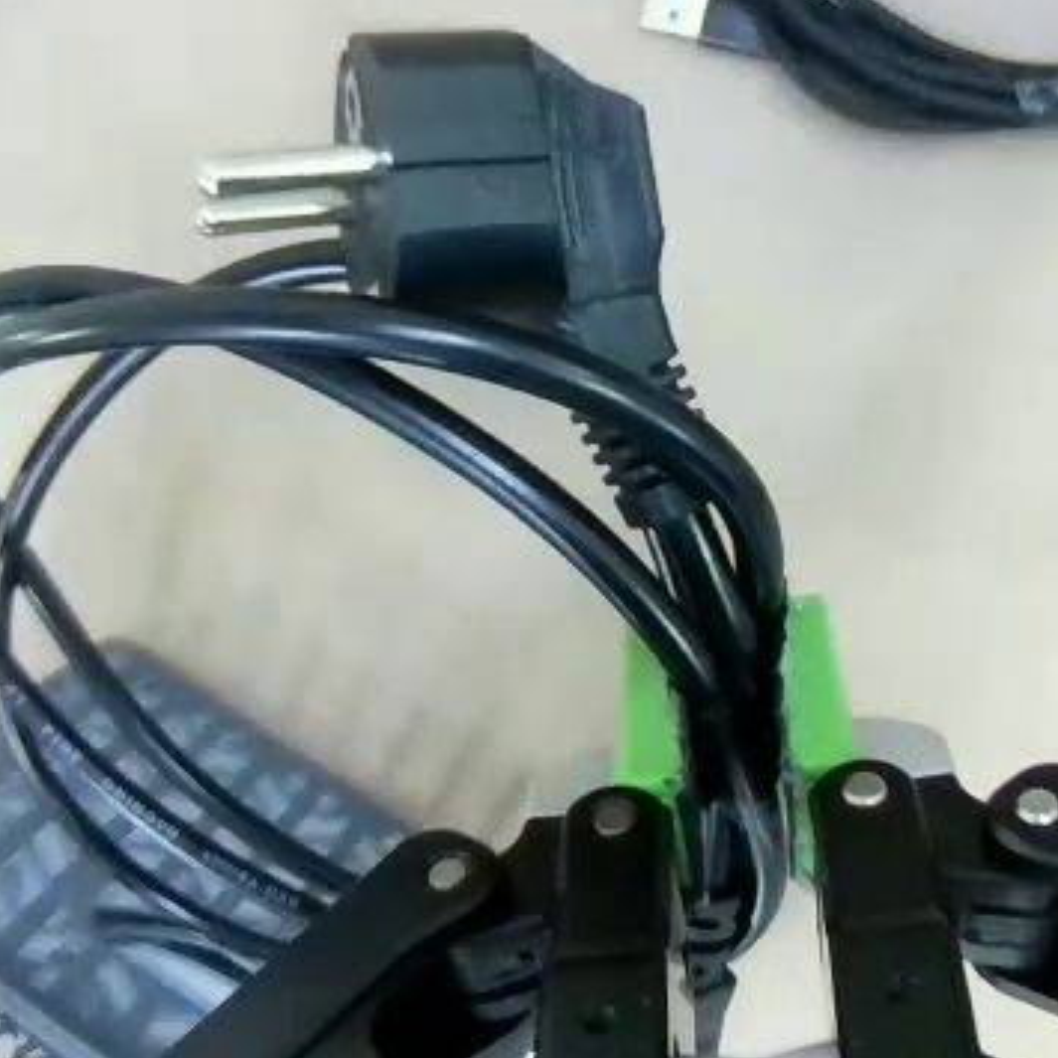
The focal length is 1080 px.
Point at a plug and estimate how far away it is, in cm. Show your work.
Position in the image: (484, 183)
Edge pixels: (437, 309), (526, 40)
Apparent size = √((526 - 437)² + (309 - 40)²) = 283 px
Physical size ≈ 3.2 cm
Depth = focal length × physical size / apparent size = 1080 × 3.2 / 283 = 12.2 cm
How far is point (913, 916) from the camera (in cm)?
8.6
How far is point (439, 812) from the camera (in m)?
0.296
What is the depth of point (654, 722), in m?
0.125
